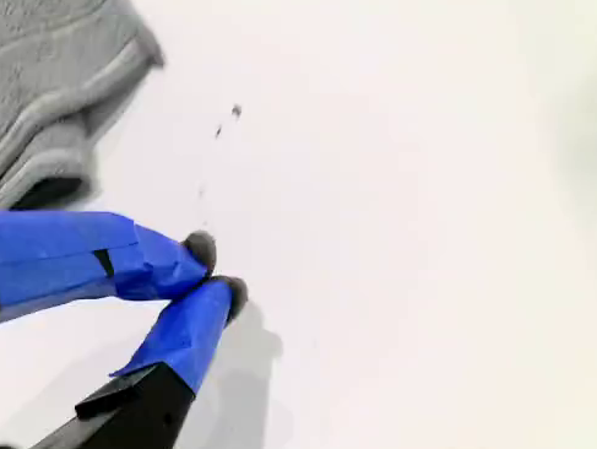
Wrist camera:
Which one is closer up, the surface at (430, 356) or the surface at (223, 87)? the surface at (430, 356)
What's the camera's distance to the surface at (281, 155)? Round it. 18 cm
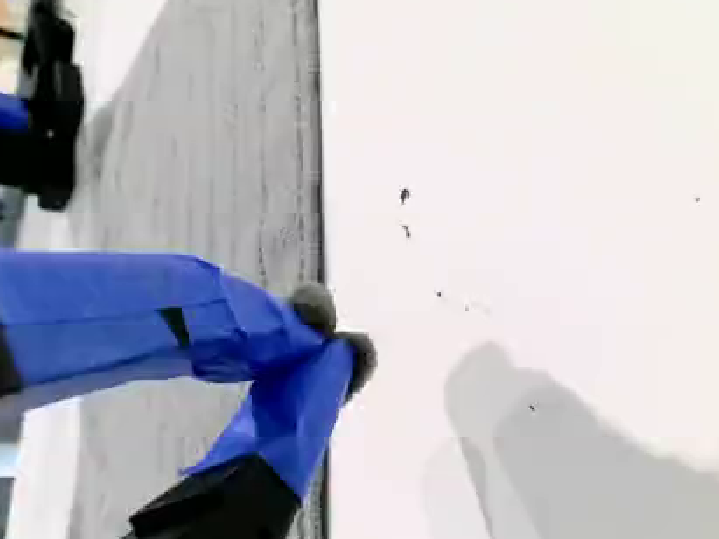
Which one is closer up, the surface at (513, 279) or the surface at (383, 454)? the surface at (513, 279)
What's the camera's distance to the surface at (474, 300)? Round it. 15 cm
